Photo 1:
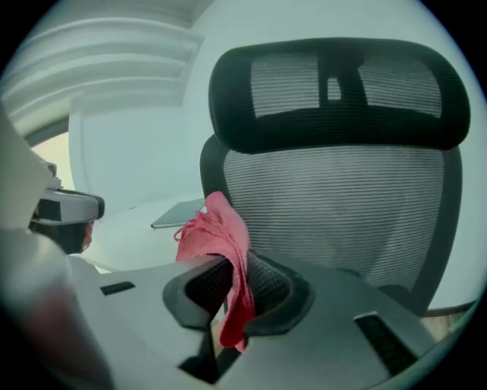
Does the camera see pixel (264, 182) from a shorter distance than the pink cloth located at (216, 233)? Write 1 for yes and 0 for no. 0
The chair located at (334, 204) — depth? Looks like 12.7 cm.
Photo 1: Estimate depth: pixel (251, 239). 18.6 cm or so.
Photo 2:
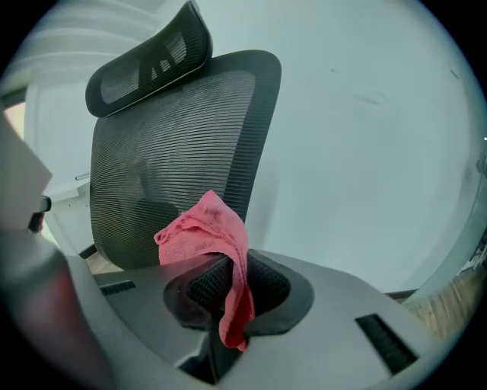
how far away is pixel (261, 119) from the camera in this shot 12.3 cm or so.
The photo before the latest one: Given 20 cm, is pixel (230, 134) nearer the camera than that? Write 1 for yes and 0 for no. 1
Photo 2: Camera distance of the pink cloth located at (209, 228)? The pink cloth located at (209, 228) sits about 10.7 cm away.
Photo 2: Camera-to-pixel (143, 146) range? It's about 15.6 cm away.
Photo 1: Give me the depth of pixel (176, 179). Estimated at 89.4 cm.
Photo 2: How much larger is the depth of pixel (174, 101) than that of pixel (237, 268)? About 4.0 cm further away.
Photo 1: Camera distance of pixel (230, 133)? Estimated at 12.6 cm.
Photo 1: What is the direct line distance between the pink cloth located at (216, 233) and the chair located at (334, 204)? Approximately 15.0 cm.
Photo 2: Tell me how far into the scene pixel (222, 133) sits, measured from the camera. Its depth is about 14.0 cm.
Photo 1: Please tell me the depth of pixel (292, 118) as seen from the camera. I'd estimate 11.3 cm.
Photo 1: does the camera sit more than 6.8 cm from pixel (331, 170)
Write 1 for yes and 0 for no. 1
